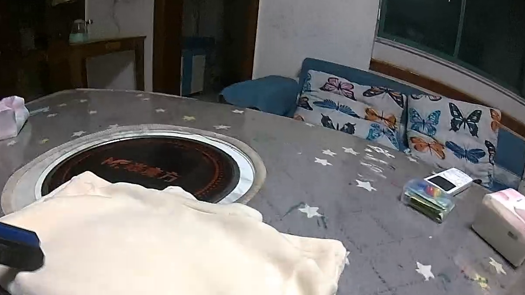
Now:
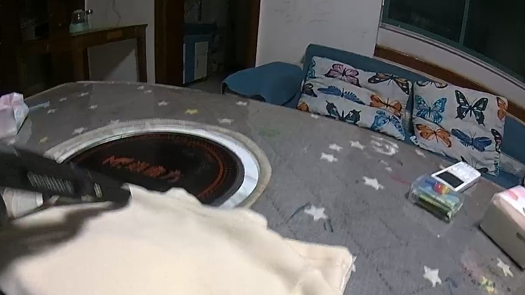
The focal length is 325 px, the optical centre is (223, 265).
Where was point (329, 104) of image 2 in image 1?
[324, 117]
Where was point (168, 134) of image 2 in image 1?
[165, 138]
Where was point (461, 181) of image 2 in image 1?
[453, 185]
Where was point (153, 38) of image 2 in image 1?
[151, 50]
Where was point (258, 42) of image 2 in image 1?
[255, 56]
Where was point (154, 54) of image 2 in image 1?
[152, 66]
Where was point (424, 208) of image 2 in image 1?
[416, 209]
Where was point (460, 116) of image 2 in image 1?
[454, 128]
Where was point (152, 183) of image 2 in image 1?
[150, 182]
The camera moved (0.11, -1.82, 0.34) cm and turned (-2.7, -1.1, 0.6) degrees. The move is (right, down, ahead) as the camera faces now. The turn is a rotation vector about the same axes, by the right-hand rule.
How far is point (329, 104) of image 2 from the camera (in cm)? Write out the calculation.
In image 1: (324, 117)
Lens distortion: too large to triangulate
Estimated depth ≈ 151.0 cm
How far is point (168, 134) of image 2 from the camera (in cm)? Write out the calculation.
In image 1: (165, 138)
Lens distortion: too large to triangulate
Estimated depth ≈ 43.9 cm
